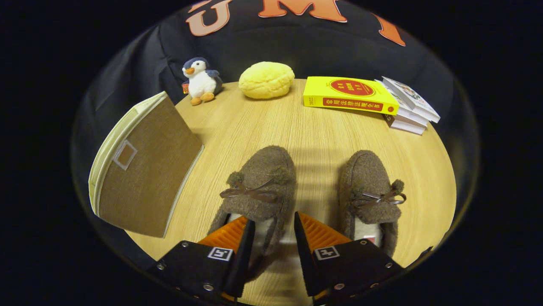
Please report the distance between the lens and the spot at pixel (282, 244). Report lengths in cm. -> 15.6 cm
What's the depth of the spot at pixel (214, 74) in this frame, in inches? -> 15.4 in
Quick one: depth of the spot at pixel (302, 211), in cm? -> 19.1 cm
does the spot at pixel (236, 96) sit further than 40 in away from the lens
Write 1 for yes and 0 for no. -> 0
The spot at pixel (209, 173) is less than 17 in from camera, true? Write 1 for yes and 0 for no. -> 1
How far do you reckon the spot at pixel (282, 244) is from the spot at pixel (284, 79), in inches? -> 16.4 in
